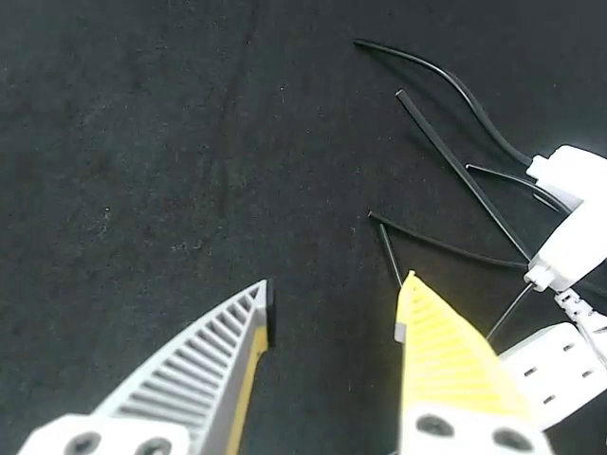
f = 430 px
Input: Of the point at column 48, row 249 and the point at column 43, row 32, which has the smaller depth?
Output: The point at column 48, row 249 is closest.
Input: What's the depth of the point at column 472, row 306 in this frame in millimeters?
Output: I'd say 204 mm.
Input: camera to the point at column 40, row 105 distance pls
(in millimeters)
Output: 230 mm, roughly.
